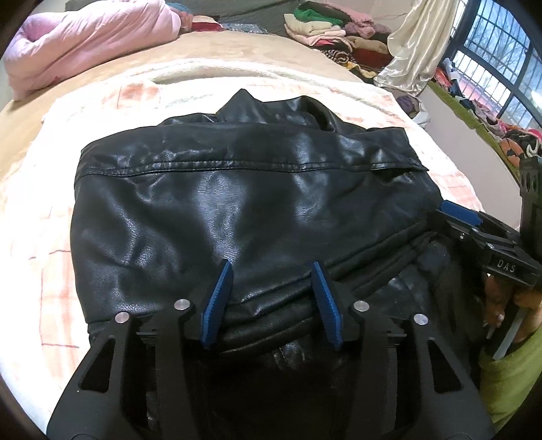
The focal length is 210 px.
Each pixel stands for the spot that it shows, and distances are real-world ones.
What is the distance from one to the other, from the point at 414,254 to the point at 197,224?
21.0 centimetres

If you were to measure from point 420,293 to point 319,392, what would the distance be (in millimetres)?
138

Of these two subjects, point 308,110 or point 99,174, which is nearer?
point 99,174

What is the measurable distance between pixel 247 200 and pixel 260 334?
0.09 metres

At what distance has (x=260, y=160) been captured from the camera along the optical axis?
0.561 ft

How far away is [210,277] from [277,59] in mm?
791

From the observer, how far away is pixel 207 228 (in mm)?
122

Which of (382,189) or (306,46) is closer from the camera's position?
(382,189)

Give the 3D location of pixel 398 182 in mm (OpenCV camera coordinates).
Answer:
(149, -39, 211)

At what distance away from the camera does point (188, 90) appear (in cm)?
28.8

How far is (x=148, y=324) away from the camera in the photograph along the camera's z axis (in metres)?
0.07

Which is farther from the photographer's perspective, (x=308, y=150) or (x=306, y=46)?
(x=306, y=46)

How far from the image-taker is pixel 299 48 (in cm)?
93.0

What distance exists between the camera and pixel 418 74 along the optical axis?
3.766 feet

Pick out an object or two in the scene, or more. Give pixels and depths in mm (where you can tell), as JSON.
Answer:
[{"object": "cream curtain", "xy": [417, 44]}, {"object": "black leather jacket", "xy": [237, 203], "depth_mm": 140}]

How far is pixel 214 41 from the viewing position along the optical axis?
0.69 m

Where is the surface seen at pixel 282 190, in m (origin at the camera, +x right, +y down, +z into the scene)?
(0.008, -0.020, 0.161)

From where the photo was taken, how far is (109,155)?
0.13 m
